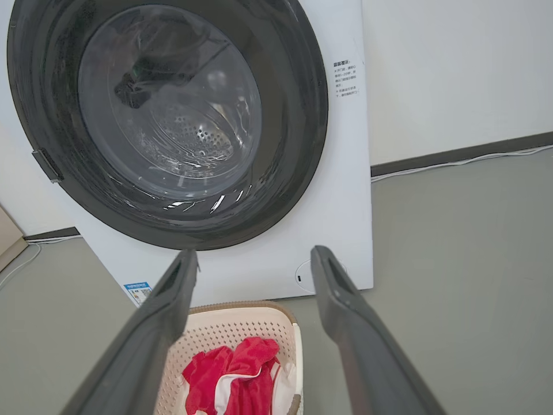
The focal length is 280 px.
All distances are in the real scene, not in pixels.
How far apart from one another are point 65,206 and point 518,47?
144.3 centimetres

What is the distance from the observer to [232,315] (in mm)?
560

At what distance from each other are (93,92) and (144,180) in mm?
177

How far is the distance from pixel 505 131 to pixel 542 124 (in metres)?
0.14

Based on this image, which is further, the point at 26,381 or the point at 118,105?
the point at 26,381

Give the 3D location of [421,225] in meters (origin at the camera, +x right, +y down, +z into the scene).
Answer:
(0.429, 0.056, 0.877)

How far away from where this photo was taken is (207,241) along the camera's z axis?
1.932 feet

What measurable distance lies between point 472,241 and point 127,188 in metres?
0.86

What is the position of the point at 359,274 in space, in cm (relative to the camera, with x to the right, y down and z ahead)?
(18.7, 15.2, 65.2)

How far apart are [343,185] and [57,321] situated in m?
1.02

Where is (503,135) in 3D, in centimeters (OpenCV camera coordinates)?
(87.2, -27.7, 116.9)

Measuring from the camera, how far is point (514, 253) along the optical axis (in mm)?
709

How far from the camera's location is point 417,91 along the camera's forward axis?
42.68 inches

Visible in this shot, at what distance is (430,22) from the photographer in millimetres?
974

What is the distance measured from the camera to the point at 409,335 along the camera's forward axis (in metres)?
0.57

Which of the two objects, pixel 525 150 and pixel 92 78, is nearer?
pixel 92 78

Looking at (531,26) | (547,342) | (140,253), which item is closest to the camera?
(547,342)

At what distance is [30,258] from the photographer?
52.83 inches

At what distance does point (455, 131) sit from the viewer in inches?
45.75

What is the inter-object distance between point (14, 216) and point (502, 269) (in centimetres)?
206.8

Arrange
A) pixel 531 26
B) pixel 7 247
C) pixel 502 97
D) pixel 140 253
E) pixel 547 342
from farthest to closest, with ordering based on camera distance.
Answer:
pixel 7 247 → pixel 502 97 → pixel 531 26 → pixel 140 253 → pixel 547 342

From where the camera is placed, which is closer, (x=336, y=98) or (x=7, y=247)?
(x=336, y=98)

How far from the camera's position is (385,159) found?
120.9 cm
